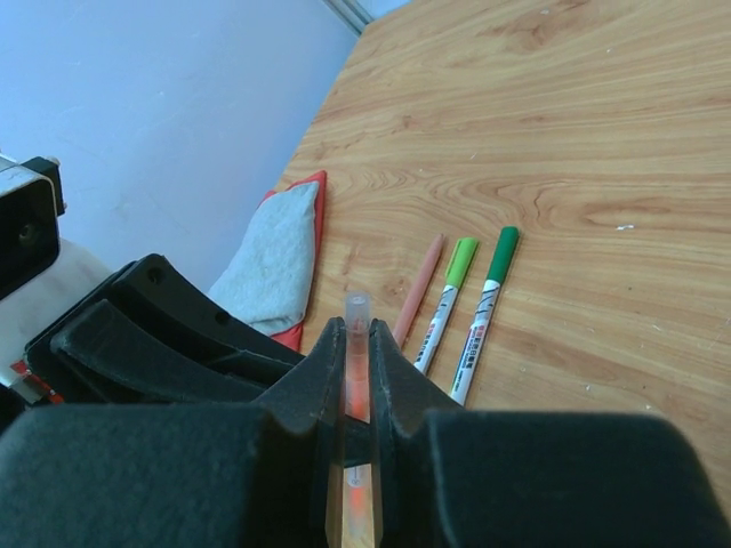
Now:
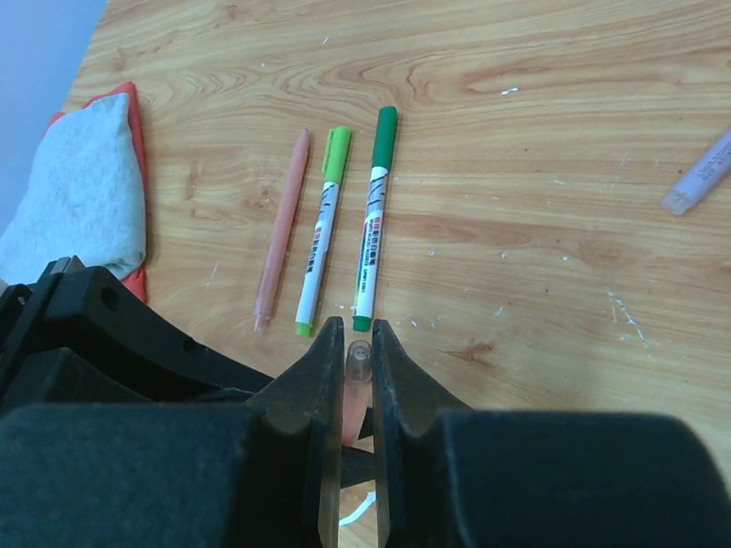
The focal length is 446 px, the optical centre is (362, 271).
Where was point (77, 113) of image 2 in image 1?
[282, 194]
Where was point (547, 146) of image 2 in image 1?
[651, 289]
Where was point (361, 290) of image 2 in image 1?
[454, 389]
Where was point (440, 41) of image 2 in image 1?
[570, 170]
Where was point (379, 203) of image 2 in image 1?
[486, 313]
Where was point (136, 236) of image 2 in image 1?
[300, 299]
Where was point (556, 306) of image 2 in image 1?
hidden
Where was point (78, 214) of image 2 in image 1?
[265, 274]
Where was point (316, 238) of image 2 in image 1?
[429, 332]
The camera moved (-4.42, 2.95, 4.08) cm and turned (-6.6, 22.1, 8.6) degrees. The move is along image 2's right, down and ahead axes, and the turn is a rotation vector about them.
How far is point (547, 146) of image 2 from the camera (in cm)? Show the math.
Match in image 1: (651, 289)
Lens distortion: small
Corrected for the turn = (651, 289) rotated by (6.6, -22.1, -8.6) degrees = (445, 213)
Shift in x = 445 − 547 = -102 px
Pixels from centre = 445 − 362 = 83 px
Depth = (focal length × move right − pixels from centre × move ahead) / shift = (446 × (-4.42) − 83 × 4.08) / (-102) = (-1971.32 − 338.64) / (-102) = -2309.96 / (-102) = 22.6 cm
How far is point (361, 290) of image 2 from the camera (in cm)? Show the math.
Match in image 1: (454, 389)
Lens distortion: small
Corrected for the turn = (454, 389) rotated by (6.6, -22.1, -8.6) degrees = (293, 332)
Shift in x = 293 − 361 = -68 px
Pixels from centre = 293 − 362 = -69 px
Depth = (focal length × move right − pixels from centre × move ahead) / shift = (446 × (-4.42) − (-69) × 4.08) / (-68) = (-1971.32 − (-281.52)) / (-68) = -1689.8 / (-68) = 24.8 cm
